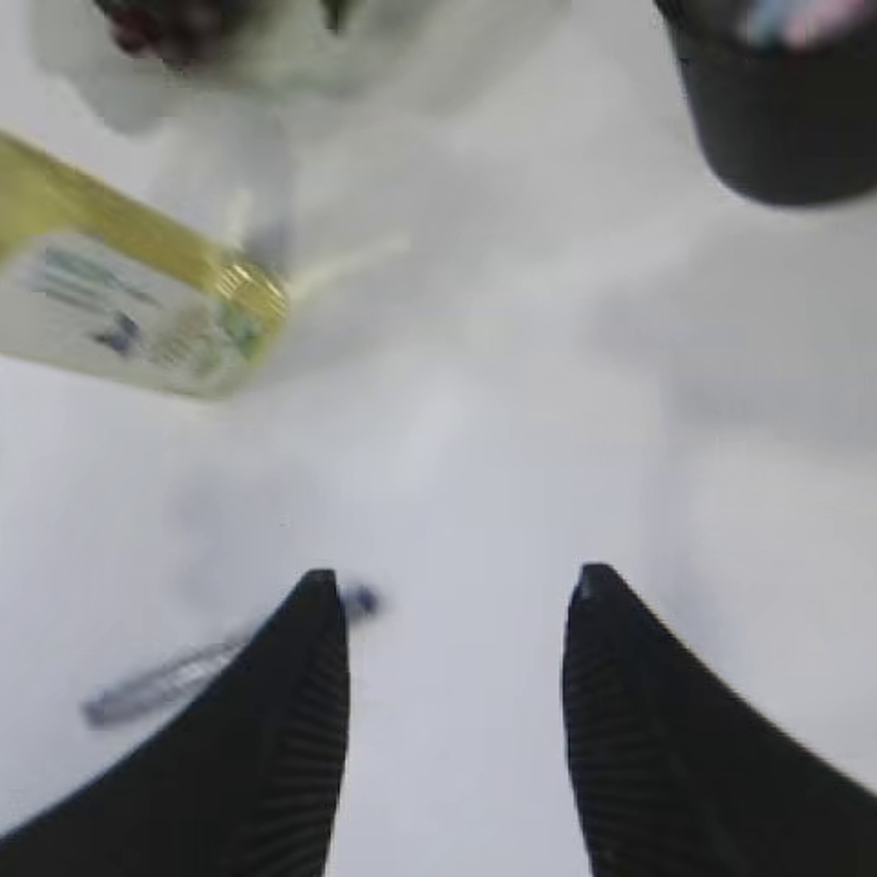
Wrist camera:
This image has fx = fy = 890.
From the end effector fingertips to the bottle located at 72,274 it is 20 cm.
